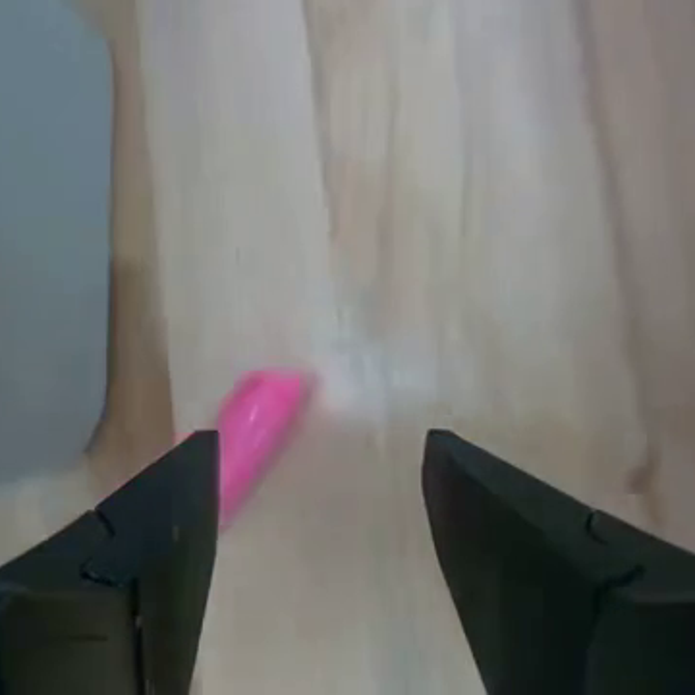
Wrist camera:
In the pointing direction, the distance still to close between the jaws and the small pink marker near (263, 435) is 0.029 m.
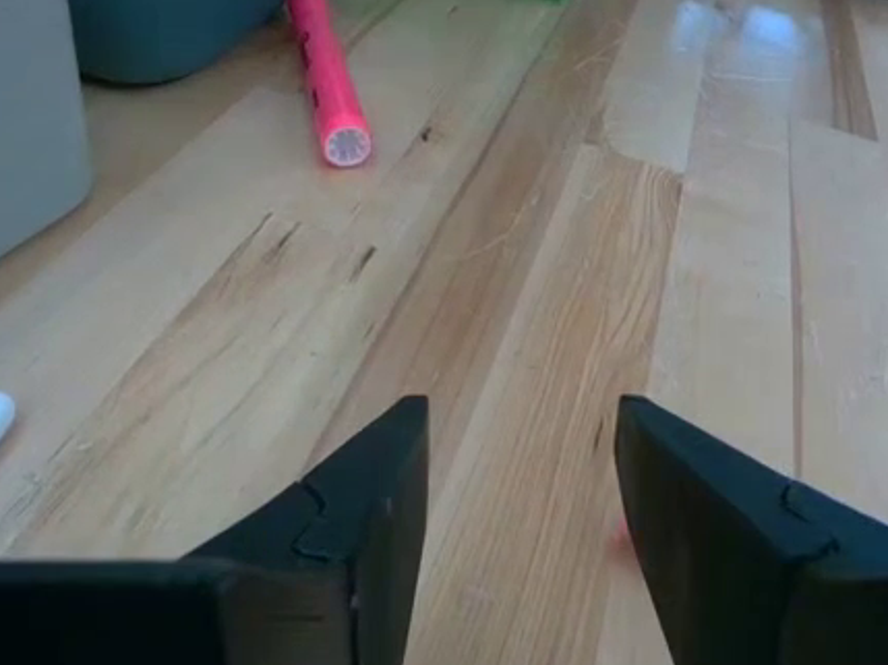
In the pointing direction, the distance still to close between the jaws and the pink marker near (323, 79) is 0.176 m.
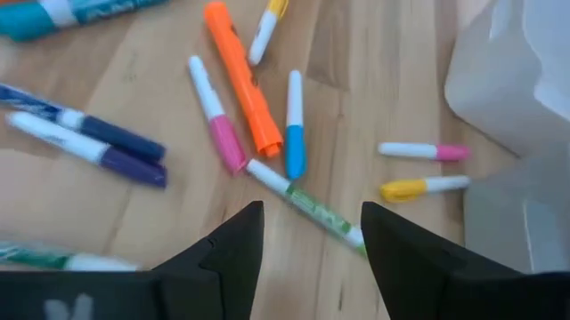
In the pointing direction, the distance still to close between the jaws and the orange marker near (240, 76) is 0.109 m.
